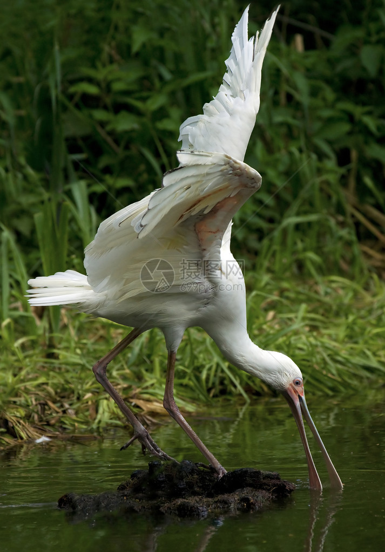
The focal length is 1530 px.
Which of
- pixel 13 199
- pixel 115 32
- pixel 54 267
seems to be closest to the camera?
pixel 54 267

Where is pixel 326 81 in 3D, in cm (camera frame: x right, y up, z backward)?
(186, 270, -2116)

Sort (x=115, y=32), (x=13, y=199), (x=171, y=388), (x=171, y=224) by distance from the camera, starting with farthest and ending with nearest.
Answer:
(x=115, y=32) > (x=13, y=199) > (x=171, y=388) > (x=171, y=224)

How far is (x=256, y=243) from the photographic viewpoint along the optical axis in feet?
60.9

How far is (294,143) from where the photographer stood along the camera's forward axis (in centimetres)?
1880

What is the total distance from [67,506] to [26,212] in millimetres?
8705

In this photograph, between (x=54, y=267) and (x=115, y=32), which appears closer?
(x=54, y=267)

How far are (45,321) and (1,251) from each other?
765 millimetres

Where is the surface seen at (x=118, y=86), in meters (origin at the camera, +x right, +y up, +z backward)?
(-0.86, 2.21, -17.70)

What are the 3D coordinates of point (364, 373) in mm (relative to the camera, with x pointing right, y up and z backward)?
(1582, -900, -14047)

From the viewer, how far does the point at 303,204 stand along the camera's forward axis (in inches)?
738

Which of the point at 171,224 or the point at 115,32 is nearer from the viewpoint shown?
the point at 171,224

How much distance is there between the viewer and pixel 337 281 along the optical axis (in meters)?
17.8

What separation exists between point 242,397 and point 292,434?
2393 millimetres

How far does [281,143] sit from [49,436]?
25.6ft

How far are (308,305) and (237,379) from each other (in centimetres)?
328

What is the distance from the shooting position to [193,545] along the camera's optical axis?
6.85 m

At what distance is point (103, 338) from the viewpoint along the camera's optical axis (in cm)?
1502

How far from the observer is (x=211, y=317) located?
10.2 metres

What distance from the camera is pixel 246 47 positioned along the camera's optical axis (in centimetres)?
1087

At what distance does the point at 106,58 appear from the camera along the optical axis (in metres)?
19.3

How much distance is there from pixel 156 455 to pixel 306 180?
8859 millimetres
